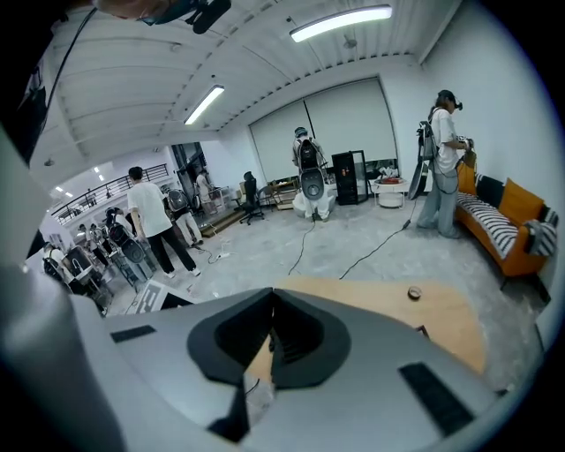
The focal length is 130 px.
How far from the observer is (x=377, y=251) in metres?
1.181

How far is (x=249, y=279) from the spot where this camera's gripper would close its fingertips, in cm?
140.9

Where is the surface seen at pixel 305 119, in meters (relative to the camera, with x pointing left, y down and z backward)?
(-0.678, -2.431, -2.548)

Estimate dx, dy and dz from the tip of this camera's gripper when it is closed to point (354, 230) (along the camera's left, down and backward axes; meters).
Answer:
(-1.055, 0.018, -1.532)

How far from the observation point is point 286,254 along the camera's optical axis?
1619mm

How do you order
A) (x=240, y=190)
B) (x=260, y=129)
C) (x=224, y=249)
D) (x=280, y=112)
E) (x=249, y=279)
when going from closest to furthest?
1. (x=249, y=279)
2. (x=224, y=249)
3. (x=280, y=112)
4. (x=260, y=129)
5. (x=240, y=190)

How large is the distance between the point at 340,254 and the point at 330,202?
1210 mm

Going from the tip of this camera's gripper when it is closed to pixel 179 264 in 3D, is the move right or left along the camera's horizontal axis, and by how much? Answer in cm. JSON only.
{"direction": "left", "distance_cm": 175.4}

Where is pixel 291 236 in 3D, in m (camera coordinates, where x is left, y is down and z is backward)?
(-0.234, 0.162, -2.010)

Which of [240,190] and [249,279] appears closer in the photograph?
[249,279]

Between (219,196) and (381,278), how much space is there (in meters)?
4.402

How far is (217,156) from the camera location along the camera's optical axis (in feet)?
13.113

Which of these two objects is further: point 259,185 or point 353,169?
point 259,185

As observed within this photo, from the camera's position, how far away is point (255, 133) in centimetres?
324.2

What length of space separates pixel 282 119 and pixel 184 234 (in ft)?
11.423

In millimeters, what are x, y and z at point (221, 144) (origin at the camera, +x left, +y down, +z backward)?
(1756, -2593, -3693)

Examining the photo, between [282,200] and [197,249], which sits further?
[282,200]

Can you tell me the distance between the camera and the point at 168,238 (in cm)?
151.6

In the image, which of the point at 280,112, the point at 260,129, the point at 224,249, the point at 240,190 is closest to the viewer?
the point at 224,249

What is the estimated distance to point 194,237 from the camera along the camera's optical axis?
271.4 centimetres

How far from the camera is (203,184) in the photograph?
12.622 ft

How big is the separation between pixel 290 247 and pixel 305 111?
301.9 centimetres

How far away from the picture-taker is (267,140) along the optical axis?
126.01 inches

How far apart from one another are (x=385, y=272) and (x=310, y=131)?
3095mm

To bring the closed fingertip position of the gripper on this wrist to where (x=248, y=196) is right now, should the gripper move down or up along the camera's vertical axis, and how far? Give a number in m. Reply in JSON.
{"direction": "up", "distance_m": 0.687}

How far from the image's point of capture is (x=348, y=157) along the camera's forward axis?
2.167 m

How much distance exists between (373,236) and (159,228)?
9.033 feet
